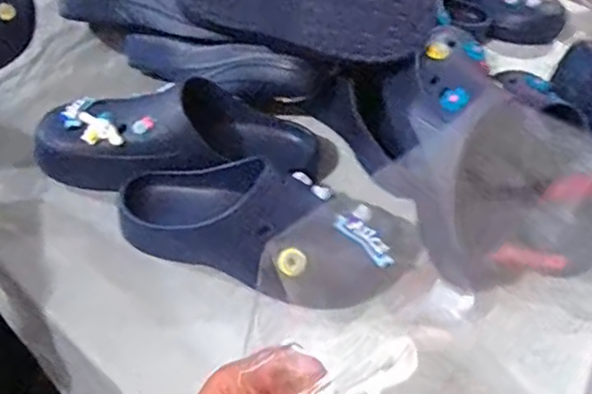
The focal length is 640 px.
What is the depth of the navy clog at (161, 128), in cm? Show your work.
Edge pixels: (34, 159), (318, 137)
Physical size ≈ 30.8 cm
Apparent size = √((318 − 34)² + (159 − 137)²) = 285 px
Depth = focal length × physical size / apparent size = 640 × 30.8 / 285 = 69.2 cm
